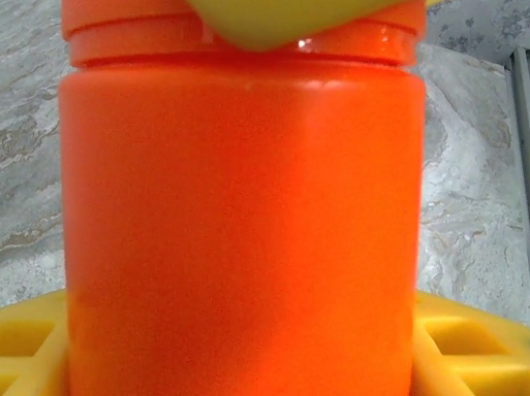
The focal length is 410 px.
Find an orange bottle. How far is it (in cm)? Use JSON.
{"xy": [242, 185], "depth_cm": 4.5}
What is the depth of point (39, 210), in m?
0.337
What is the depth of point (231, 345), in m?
0.048
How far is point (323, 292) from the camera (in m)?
0.048
